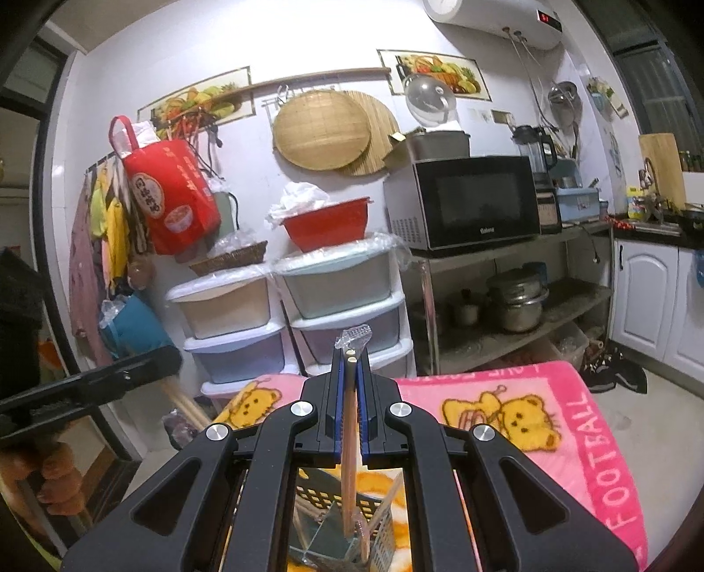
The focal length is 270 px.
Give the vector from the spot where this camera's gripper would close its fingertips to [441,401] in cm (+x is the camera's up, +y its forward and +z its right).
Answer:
(-18.2, 34.6, 17.8)

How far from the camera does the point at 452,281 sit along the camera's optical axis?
114.7 cm

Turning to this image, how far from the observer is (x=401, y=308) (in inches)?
32.12

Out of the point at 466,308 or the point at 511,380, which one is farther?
the point at 466,308

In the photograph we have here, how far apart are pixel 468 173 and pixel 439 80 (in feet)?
2.144

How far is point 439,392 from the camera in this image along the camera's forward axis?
0.502 meters

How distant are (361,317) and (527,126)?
982 millimetres

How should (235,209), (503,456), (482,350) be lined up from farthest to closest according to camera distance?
1. (235,209)
2. (482,350)
3. (503,456)

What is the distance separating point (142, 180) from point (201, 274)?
37.9 cm

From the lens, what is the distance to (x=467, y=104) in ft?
3.329

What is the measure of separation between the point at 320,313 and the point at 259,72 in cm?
106.8

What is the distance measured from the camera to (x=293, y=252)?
3.289ft

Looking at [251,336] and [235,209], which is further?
[235,209]

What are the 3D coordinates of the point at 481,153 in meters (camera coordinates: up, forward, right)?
(0.655, 1.071, 0.635)

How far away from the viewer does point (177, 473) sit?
0.046 m

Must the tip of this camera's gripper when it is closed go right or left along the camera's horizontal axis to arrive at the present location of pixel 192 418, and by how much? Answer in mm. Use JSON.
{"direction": "left", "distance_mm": 101}

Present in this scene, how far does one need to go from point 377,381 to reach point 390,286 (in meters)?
0.695

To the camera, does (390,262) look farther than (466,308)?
No

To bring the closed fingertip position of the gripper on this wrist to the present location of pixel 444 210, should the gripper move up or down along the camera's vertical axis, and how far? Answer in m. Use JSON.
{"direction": "up", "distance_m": 0.258}

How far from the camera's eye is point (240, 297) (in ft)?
2.387

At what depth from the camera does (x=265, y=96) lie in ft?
2.894

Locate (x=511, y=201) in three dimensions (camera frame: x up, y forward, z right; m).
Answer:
(0.264, 0.678, 0.488)

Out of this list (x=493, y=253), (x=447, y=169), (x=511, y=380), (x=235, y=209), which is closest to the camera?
(x=511, y=380)

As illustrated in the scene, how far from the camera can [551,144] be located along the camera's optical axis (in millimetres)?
733

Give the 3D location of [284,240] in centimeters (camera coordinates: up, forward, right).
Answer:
(18.3, 99.2, -24.7)

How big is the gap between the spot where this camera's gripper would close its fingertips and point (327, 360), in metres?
0.709

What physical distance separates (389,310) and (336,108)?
81.7 cm
